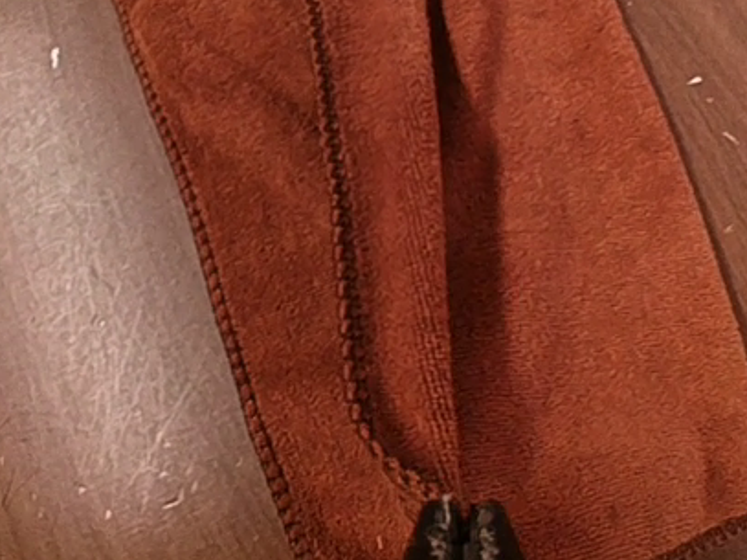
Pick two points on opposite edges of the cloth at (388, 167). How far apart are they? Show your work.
Actual span ≈ 15.3 cm
Edge pixels: (194, 228), (650, 86)
Apparent span = √((650 - 194)² + (228 - 86)²) = 478 px
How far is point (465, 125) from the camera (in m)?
0.193
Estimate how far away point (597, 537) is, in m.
0.162
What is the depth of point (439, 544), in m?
0.076
